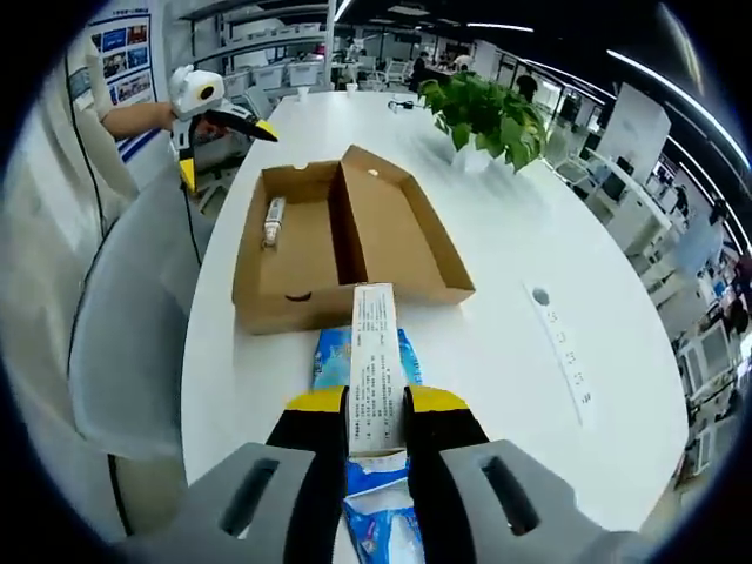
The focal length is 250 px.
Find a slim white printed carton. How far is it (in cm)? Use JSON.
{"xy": [374, 353], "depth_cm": 12.9}
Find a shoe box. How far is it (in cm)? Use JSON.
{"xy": [340, 241], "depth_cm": 41.5}
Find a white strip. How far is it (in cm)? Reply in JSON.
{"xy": [564, 347], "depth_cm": 32.3}
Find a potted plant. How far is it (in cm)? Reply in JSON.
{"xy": [488, 112], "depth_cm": 45.6}
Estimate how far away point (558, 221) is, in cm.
55.7
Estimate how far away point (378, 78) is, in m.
4.093
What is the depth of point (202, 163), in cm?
135.9
